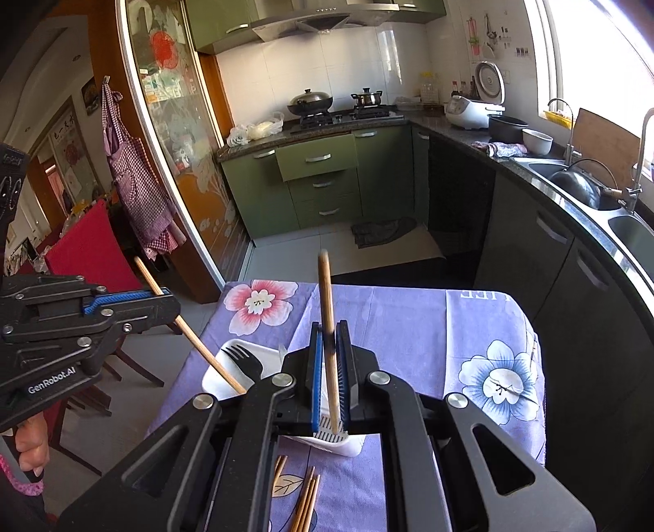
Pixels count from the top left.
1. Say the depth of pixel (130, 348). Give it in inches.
About 54.7 in.
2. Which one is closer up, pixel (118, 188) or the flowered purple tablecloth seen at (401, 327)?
The flowered purple tablecloth seen at (401, 327).
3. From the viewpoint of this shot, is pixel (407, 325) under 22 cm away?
Nope.
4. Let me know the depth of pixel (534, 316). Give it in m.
About 0.600 m.
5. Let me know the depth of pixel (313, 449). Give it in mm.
About 269 mm.
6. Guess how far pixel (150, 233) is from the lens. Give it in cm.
About 104.8 cm.
